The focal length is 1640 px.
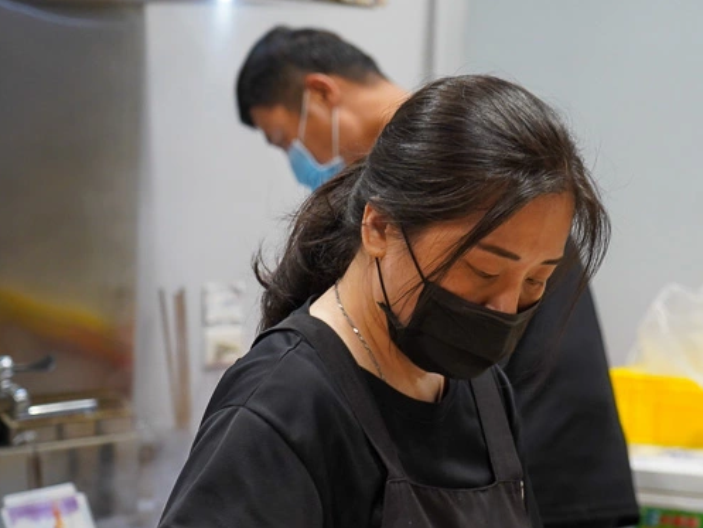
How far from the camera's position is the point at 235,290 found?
12.6 feet

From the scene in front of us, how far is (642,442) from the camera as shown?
11.9 feet

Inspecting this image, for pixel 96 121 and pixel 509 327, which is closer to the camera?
pixel 509 327

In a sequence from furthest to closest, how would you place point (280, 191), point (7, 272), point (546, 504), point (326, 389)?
point (280, 191), point (7, 272), point (546, 504), point (326, 389)

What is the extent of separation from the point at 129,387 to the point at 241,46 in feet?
2.68

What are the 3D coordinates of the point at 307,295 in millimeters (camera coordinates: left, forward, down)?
(44, 1649, 31)

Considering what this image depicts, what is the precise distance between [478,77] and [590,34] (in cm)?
266

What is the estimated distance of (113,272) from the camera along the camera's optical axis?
356 centimetres

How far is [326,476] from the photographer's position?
1.44 metres

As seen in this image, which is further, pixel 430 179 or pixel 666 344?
pixel 666 344

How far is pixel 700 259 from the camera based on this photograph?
158 inches

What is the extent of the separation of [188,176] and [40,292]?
51 cm

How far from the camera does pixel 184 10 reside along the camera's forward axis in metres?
3.67

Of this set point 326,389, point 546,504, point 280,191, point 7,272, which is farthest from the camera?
point 280,191

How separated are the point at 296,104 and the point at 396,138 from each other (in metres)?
1.54

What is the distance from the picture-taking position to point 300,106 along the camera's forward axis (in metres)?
3.04

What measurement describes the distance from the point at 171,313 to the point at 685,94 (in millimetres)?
1363

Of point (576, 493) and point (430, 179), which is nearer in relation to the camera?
point (430, 179)

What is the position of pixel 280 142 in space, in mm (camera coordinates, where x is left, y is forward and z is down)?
(132, 3104, -228)

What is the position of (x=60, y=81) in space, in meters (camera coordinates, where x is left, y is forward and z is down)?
(0.59, 3.39, -0.37)

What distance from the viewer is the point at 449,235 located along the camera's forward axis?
4.85 feet

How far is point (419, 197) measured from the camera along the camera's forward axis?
58.1 inches

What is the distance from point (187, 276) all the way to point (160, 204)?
0.19 m
